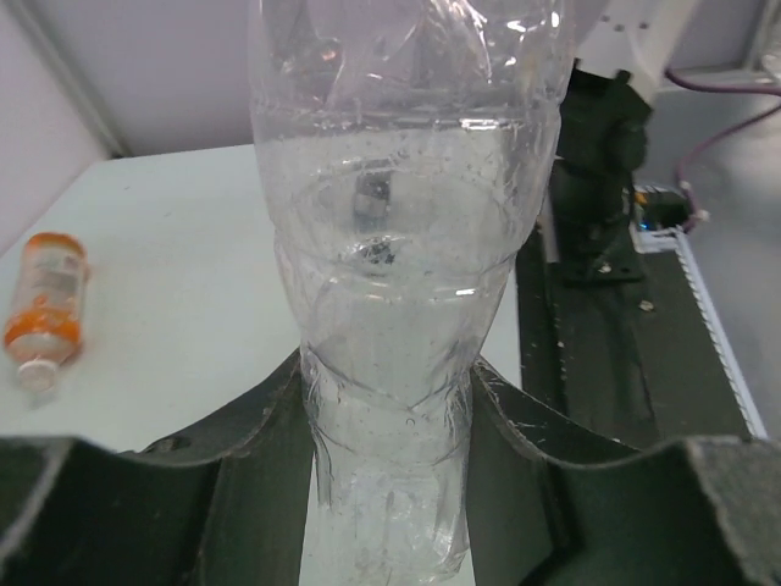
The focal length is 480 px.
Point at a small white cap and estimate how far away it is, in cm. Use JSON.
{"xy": [37, 375], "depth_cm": 45.0}
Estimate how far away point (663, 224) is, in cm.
47.4
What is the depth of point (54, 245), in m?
0.55
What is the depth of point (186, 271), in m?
0.57
